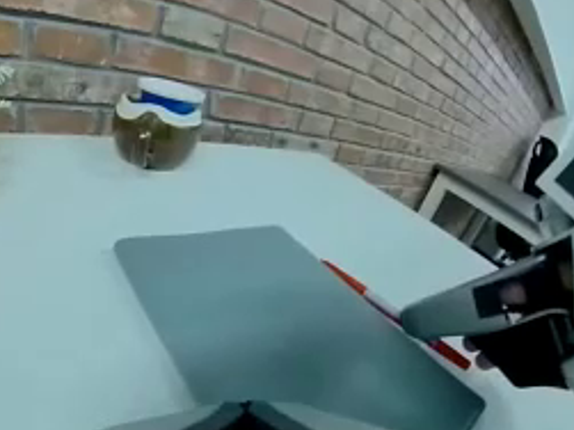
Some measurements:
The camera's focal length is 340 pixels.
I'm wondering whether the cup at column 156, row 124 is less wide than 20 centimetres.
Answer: Yes.
